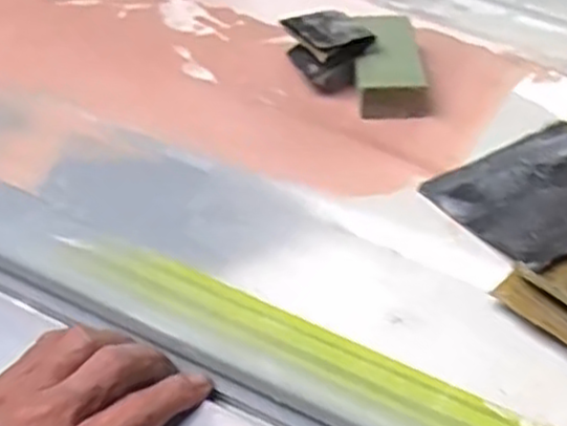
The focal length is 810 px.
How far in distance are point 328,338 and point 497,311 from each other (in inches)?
4.16

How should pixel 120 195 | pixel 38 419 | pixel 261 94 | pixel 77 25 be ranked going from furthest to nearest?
pixel 77 25
pixel 261 94
pixel 120 195
pixel 38 419

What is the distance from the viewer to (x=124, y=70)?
2.149 ft

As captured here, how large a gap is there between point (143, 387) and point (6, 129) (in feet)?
0.902

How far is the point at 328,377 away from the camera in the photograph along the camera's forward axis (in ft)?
1.402

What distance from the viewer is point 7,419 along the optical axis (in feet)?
1.393

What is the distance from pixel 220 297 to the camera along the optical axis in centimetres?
46.8

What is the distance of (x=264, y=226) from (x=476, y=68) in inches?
9.42

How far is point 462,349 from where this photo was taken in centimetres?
45.8

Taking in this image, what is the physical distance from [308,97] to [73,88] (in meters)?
0.179

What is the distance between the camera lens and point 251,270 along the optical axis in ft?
1.719

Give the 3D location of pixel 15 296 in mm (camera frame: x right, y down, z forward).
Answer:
(-163, 51, 509)

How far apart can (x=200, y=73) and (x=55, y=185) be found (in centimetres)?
14.9

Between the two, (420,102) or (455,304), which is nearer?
(455,304)

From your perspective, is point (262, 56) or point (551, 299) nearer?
point (551, 299)

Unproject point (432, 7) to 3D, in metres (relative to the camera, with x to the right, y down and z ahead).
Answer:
(0.133, -0.183, 0.715)

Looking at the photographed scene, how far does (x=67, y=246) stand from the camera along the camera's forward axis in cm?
50.1

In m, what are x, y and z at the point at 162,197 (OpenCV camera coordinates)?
(-0.080, -0.010, 0.554)

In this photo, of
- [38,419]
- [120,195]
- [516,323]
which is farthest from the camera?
[120,195]

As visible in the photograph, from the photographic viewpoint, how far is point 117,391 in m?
0.425

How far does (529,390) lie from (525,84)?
0.941 feet

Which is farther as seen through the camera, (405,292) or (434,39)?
(434,39)

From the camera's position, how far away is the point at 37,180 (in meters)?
0.576
